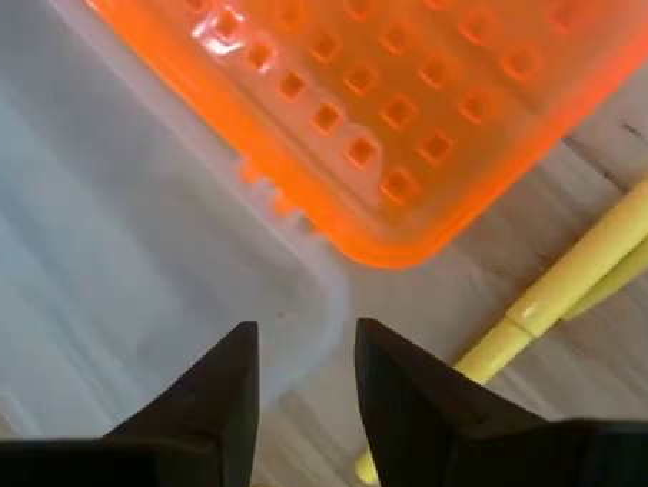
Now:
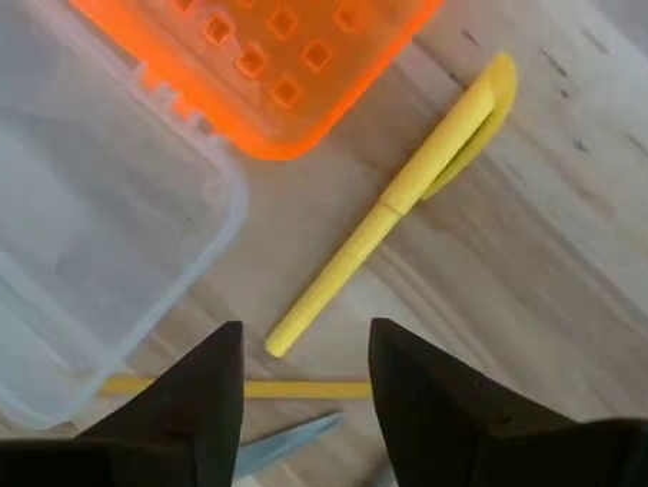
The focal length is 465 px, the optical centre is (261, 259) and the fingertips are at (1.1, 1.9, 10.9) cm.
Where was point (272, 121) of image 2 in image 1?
[381, 216]
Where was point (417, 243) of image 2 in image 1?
[551, 368]
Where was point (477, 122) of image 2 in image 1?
[641, 233]
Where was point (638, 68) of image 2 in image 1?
out of view
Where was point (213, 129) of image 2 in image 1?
[314, 230]
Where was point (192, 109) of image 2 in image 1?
[292, 207]
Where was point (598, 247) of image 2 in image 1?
out of view
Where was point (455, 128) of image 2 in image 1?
[611, 238]
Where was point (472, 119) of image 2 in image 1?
[635, 229]
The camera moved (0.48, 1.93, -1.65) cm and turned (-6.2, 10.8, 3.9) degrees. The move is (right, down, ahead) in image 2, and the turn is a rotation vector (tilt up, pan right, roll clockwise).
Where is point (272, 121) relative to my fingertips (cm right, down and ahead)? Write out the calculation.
Same point in image 1: (381, 216)
Lens distortion: small
With the camera's turn undone = (381, 216) rotated by (6.2, -10.8, -3.9) degrees = (287, 161)
Parallax in y = 161 − 121 = 40 px
Pixels from centre = 161 − 259 = -98 px
Depth = (focal length × move down − pixels from centre × move ahead) ÷ parallax = (465 × 1.93 − (-98) × (-1.65)) ÷ 40 = (897.45 − 161.7) ÷ 40 = 735.75 ÷ 40 = 18.4 cm
Right of the camera = (x − centre x) × depth ÷ focal length = (272 − 261) × 18.4 ÷ 465 = 0.4 cm
Down from the camera = (y − centre y) × depth ÷ focal length = (121 − 259) × 18.4 ÷ 465 = -5.5 cm
Offset = (right, down, depth) − fingertips = (0.4, -5.5, 18.4) − (1.1, 1.9, 10.9) = (-0.7, -7.4, 7.5) cm
Between the fingers? no
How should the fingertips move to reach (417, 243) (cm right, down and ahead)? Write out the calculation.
Same point in image 1: (551, 368)
Lens distortion: small
With the camera's turn undone = (551, 368) rotated by (6.2, -10.8, -3.9) degrees = (442, 294)
Parallax in y = 294 − 243 = 51 px
Pixels from centre = 294 − 259 = 35 px
Depth = (focal length × move down − pixels from centre × move ahead) ÷ parallax = (465 × 1.93 − 35 × (-1.65)) ÷ 51 = (897.45 − (-57.75)) ÷ 51 = 955.2 ÷ 51 = 18.7 cm
Right of the camera = (x − centre x) × depth ÷ focal length = (417 − 261) × 18.7 ÷ 465 = 6.3 cm
Down from the camera = (y − centre y) × depth ÷ focal length = (243 − 259) × 18.7 ÷ 465 = -0.6 cm
Offset = (right, down, depth) − fingertips = (6.3, -0.6, 18.7) − (1.1, 1.9, 10.9) = (5.2, -2.5, 7.8) cm
Between the fingers? no
